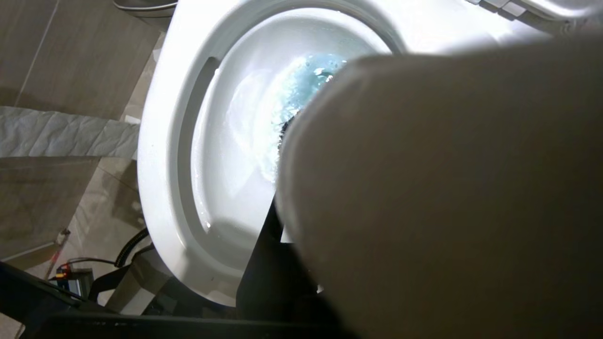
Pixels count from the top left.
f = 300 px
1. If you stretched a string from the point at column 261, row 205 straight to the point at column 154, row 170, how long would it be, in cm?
17.5
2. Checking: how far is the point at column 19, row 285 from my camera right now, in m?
0.410
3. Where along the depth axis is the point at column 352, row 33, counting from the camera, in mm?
404
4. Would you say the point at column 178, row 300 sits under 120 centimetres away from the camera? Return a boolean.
true
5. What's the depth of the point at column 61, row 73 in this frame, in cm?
62.5
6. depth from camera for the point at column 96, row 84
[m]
0.720
